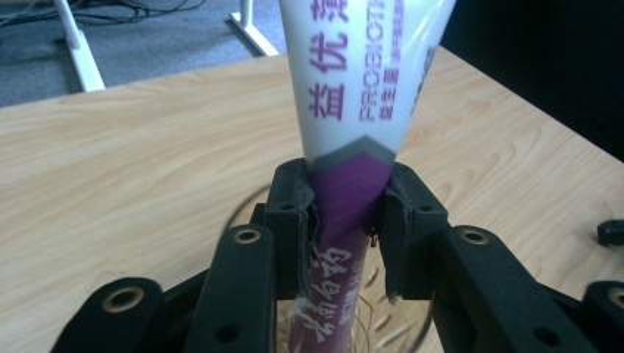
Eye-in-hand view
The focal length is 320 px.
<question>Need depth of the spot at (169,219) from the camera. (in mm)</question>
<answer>223 millimeters</answer>
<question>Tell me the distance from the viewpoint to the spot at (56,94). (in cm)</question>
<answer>115.8 centimeters</answer>
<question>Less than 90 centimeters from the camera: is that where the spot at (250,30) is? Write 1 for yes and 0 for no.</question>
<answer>0</answer>
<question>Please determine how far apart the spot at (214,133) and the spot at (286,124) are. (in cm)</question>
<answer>6.8 centimeters</answer>
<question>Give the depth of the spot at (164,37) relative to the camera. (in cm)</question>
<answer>150.5 centimeters</answer>
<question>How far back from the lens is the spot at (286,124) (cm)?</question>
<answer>30.9 centimeters</answer>
